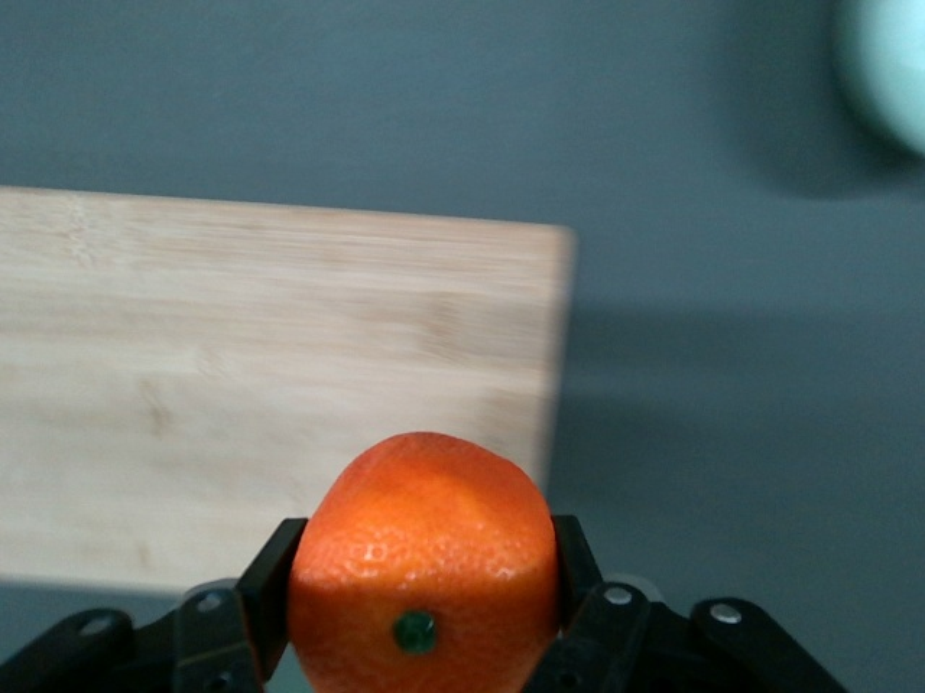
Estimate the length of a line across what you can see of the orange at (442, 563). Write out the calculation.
Physical span: about 6.1 cm
Edge pixels: (294, 563), (555, 563)
Apparent span = 555 - 294 = 261 px
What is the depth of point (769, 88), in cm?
25.8
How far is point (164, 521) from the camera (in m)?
0.331
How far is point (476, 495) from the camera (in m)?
0.131
